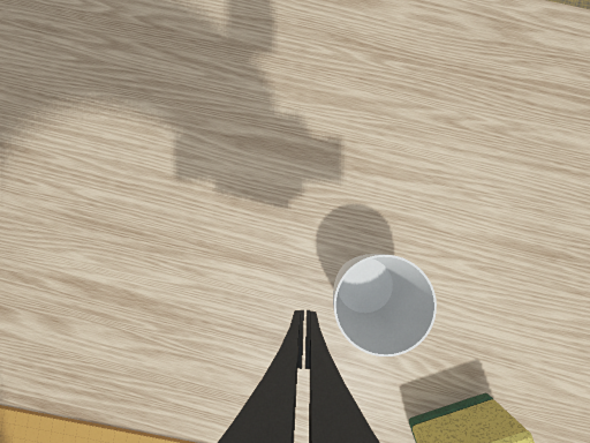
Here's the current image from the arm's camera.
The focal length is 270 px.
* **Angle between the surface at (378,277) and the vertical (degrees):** 90
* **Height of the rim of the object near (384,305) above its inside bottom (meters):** 0.05
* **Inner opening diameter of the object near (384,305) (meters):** 0.05
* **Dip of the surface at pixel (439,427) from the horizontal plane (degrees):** 90
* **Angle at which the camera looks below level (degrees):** 88
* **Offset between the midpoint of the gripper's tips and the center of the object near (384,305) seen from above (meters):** 0.04
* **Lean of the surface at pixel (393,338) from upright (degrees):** 6
